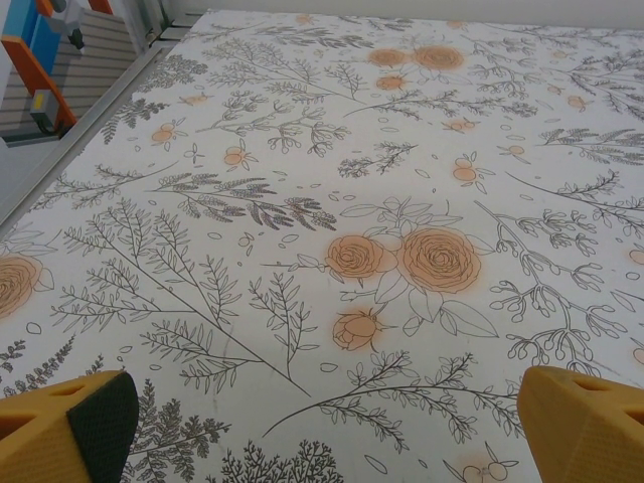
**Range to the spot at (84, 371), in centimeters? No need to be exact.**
16cm

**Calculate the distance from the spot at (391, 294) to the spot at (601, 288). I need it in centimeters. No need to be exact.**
10cm

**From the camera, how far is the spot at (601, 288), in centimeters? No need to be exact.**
18cm

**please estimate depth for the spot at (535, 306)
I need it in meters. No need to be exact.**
0.18m

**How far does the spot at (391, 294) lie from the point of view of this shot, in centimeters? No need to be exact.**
18cm

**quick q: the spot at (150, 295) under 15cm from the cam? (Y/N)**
N

